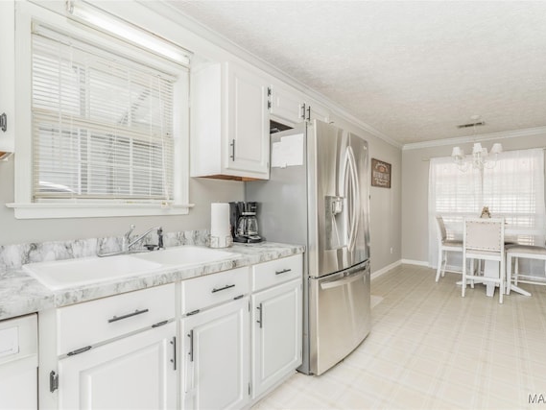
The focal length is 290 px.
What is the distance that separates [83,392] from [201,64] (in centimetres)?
195

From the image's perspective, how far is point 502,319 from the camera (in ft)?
9.92

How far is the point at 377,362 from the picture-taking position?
226cm

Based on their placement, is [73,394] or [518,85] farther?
[518,85]

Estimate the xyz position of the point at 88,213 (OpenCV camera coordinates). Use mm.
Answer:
(-1004, 47, 1628)

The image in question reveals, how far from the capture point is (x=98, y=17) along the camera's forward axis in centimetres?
154

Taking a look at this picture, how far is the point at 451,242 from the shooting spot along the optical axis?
452 centimetres

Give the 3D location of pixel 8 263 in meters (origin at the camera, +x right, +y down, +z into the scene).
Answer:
(-1.20, 0.27, 1.37)

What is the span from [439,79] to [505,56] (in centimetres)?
55

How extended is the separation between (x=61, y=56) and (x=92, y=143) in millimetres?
459

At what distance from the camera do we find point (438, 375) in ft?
6.78

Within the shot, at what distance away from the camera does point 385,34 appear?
2.08m

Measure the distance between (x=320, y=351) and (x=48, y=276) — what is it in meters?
1.68

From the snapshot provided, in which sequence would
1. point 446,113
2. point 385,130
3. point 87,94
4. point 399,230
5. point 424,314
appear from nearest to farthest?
point 87,94
point 424,314
point 446,113
point 385,130
point 399,230

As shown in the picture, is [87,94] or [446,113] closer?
[87,94]

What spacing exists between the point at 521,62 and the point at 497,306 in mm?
2672

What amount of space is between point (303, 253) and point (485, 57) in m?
2.22

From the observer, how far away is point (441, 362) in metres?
2.23

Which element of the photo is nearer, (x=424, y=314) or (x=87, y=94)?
(x=87, y=94)

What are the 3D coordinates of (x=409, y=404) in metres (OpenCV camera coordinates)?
(0.84, 1.23, 1.78)

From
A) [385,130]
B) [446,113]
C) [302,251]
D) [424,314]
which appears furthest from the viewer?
[385,130]

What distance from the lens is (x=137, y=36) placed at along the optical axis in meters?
1.70

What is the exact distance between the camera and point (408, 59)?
243 centimetres
